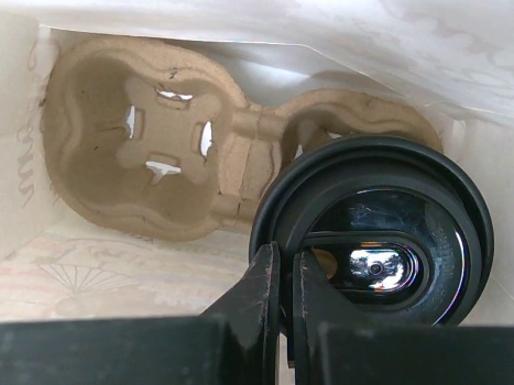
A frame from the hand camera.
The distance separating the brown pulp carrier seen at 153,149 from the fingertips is 15.9 cm.
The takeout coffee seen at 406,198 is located 4.5 cm from the end effector's fingertips.
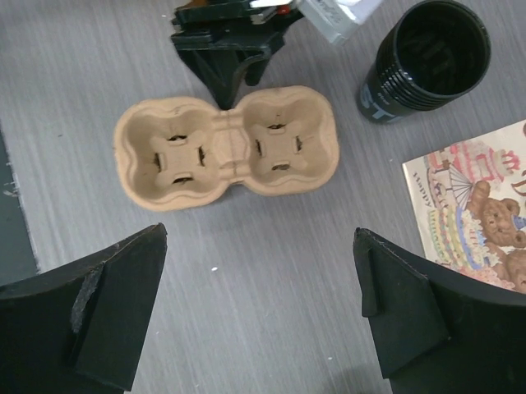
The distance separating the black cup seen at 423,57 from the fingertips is 30.9 cm.
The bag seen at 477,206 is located 24.7 cm from the end effector's fingertips.
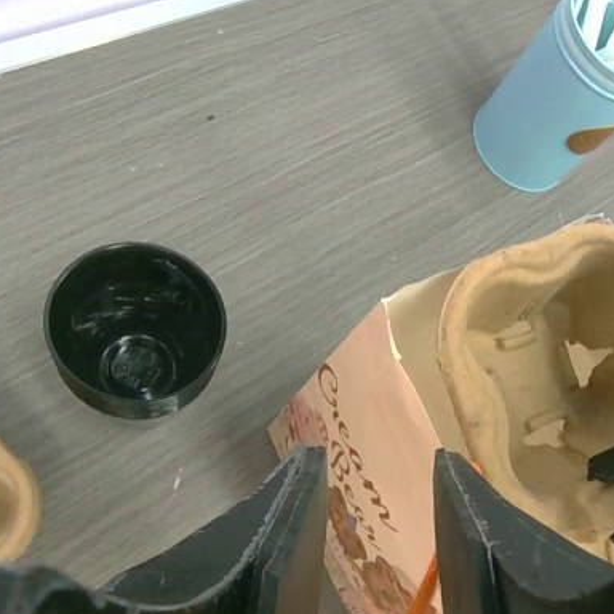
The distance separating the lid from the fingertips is 30.6 cm.
